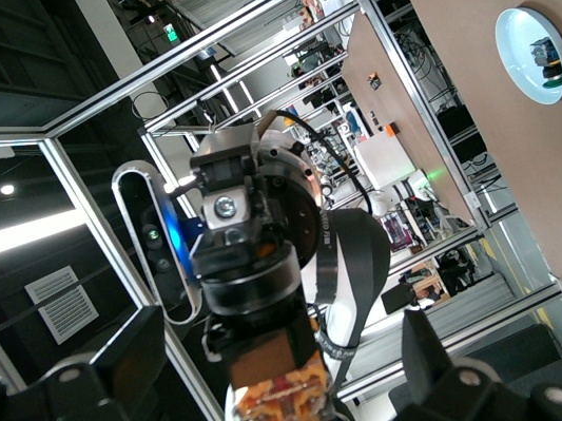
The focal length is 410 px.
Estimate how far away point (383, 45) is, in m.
1.867
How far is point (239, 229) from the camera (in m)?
0.169
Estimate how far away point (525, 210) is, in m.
1.169
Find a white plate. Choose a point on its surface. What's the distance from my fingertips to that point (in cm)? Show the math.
Where the fingertips would meet: pixel (286, 318), depth ≈ 16.4 cm
White plate: pixel (520, 25), depth ≈ 69.8 cm
Ahead = object depth − fingertip depth = 69.8 − 16.4 = 53.4 cm
Right of the fingertips ≈ 36.7 cm
Down from the fingertips ≈ -30.7 cm
Straight-line distance = √(ahead² + right² + down²) = √(53.4² + 36.7² + (-30.7)²) = 71.7 cm
